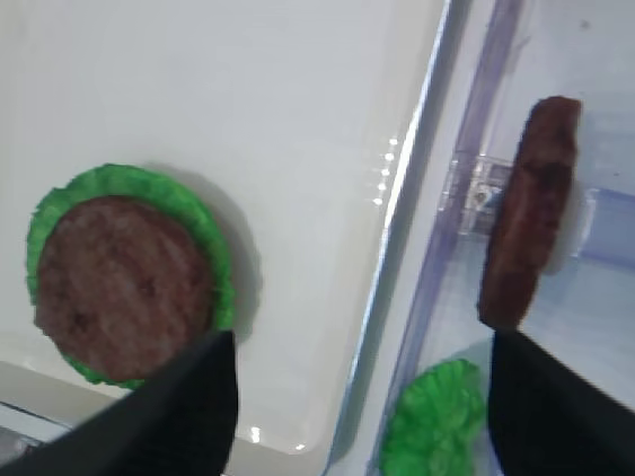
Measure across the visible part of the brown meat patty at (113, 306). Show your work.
Real size ≈ 8.7 cm
Edges: (82, 363), (165, 216)
Apparent size = √((165 − 82)² + (363 − 216)²) = 169 px
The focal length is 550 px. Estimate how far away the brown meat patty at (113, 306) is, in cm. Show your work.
Distance = focal length × real size / apparent size = 550 × 8.7 / 169 = 28.3 cm
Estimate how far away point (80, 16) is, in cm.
29.6
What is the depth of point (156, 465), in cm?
7.9
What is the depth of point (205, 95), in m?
0.289
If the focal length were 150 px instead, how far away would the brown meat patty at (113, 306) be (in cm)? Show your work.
Distance = focal length × real size / apparent size = 150 × 8.7 / 169 = 7.7 cm
